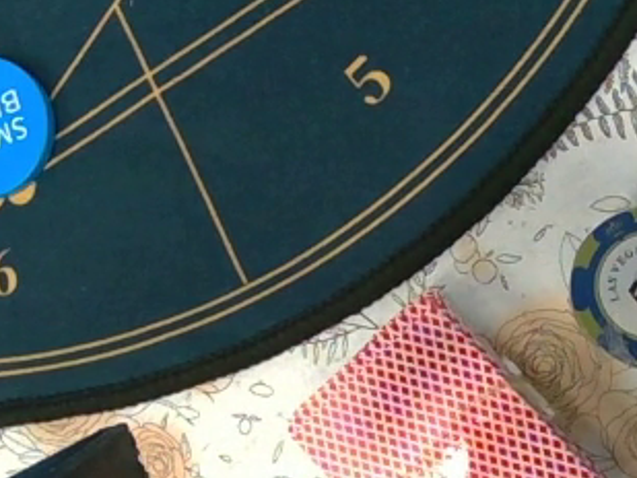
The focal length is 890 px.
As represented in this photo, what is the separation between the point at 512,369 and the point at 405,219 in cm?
6.1

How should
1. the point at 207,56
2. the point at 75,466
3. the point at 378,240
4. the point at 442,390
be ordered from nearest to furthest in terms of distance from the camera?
1. the point at 75,466
2. the point at 442,390
3. the point at 378,240
4. the point at 207,56

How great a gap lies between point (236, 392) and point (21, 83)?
132 millimetres

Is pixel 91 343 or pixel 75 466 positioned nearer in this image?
pixel 75 466

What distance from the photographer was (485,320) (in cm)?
29.2

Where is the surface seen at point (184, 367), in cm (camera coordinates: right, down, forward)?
(-4.6, 4.5, 31.2)

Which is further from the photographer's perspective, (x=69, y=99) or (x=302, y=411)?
(x=69, y=99)

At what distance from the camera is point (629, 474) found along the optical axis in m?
0.28

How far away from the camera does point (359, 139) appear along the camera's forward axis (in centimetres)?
30.3

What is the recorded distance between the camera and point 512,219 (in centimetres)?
29.3

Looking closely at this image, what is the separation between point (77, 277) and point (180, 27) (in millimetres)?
94

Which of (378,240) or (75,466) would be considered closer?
(75,466)

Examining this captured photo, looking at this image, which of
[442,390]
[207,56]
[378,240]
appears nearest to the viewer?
[442,390]

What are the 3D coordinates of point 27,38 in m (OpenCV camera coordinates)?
(-0.103, -0.071, 0.337)

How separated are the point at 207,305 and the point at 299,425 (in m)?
0.06

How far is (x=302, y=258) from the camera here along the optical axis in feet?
1.00

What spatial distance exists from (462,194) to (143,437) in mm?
141

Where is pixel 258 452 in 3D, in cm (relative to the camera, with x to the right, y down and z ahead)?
(-2.0, 7.4, 30.7)

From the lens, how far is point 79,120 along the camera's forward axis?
329 millimetres

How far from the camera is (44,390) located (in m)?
0.32

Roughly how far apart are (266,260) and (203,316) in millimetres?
30

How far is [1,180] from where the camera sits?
330 mm

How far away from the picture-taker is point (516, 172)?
290 mm
